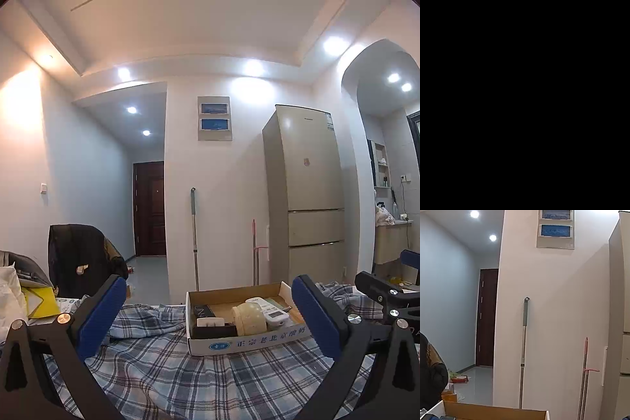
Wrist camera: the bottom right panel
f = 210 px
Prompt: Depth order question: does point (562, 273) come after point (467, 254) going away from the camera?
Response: no

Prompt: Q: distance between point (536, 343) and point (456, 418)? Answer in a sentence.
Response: Between point (536, 343) and point (456, 418), the distance is 1.31 m.

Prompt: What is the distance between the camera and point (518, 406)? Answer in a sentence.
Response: Relative to the camera, point (518, 406) sits at a depth of 1.67 m.

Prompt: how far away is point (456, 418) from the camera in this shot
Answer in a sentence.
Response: Relative to the camera, point (456, 418) sits at a depth of 0.41 m.

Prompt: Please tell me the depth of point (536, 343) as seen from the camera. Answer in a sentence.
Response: In camera coordinates, point (536, 343) has a depth of 1.69 m.

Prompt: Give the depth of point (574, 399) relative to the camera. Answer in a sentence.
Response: Measured from the camera, point (574, 399) is 1.60 m away.

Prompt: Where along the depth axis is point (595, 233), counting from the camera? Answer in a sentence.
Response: Measured from the camera, point (595, 233) is 1.69 m away.

